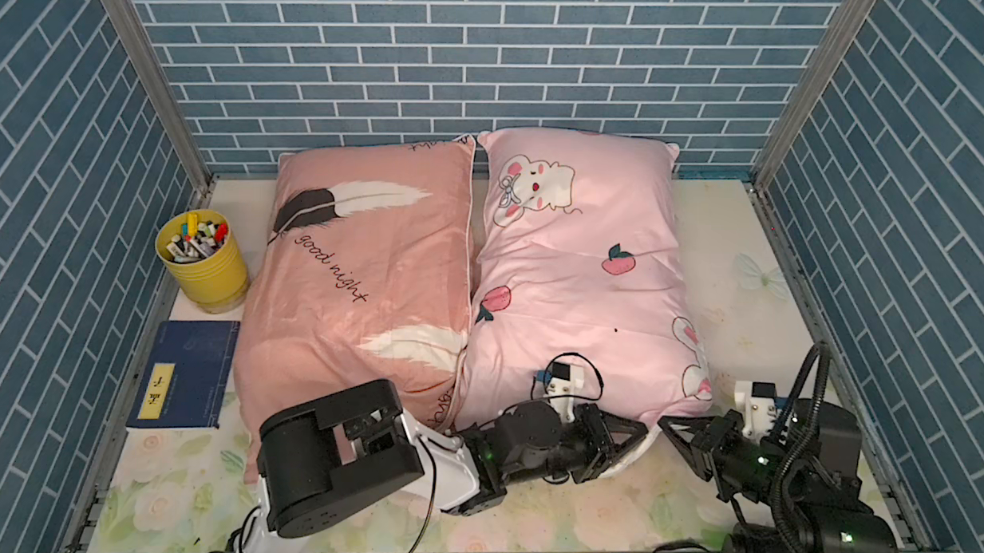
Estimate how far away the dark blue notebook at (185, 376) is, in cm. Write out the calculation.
Physical size: about 13.4 cm
Edge pixels: (145, 367), (225, 384)
Size in the image = sqrt((225 - 145)^2 + (384 - 367)^2) = 82 px
Focal length: about 590 px
Distance = focal length * physical size / size in the image = 590 * 13.4 / 82 = 96.4 cm
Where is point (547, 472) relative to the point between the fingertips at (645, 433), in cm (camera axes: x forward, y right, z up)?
-5.3, -13.8, -3.0
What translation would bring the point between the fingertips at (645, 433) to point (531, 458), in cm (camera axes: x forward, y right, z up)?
-11.3, -16.4, 1.1
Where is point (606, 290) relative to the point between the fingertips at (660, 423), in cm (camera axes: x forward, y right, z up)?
14.7, -3.4, 15.9
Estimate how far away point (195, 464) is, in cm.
85.8
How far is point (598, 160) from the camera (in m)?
1.16
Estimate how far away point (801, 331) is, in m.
1.02
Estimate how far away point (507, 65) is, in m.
1.06
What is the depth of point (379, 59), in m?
1.05
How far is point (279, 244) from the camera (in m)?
1.04
